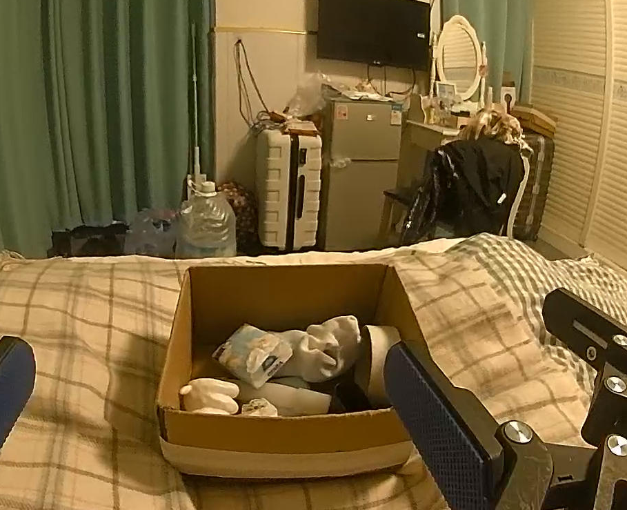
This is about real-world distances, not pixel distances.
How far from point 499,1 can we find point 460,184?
1833 mm

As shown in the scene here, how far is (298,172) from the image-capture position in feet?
6.604

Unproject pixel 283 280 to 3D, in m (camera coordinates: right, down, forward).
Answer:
(-0.031, 0.027, 0.442)

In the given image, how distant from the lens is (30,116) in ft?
5.301

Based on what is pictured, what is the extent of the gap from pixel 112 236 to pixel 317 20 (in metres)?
1.684

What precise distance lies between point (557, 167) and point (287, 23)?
6.558ft

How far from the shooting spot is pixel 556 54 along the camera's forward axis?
93.63 inches

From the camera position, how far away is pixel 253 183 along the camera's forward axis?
2.400 m

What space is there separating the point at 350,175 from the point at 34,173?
1591mm

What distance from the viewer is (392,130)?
2.141m

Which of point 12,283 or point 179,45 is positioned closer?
point 12,283

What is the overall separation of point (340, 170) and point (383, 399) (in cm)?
181.8

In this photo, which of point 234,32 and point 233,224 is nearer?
point 233,224

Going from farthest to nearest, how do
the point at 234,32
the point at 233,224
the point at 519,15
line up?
the point at 519,15
the point at 234,32
the point at 233,224

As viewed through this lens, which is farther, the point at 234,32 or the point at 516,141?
the point at 234,32

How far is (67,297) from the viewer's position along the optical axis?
0.413m

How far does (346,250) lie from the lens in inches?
91.19

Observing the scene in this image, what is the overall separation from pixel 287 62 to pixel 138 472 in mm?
2271

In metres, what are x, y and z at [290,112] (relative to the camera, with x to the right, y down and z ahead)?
(-0.109, -0.767, 2.222)

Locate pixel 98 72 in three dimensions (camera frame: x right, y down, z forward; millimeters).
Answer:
(-1117, -985, 1914)

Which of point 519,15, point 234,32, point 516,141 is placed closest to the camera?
point 516,141

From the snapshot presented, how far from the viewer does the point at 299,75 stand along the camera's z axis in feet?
7.330

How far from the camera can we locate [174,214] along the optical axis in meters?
2.058
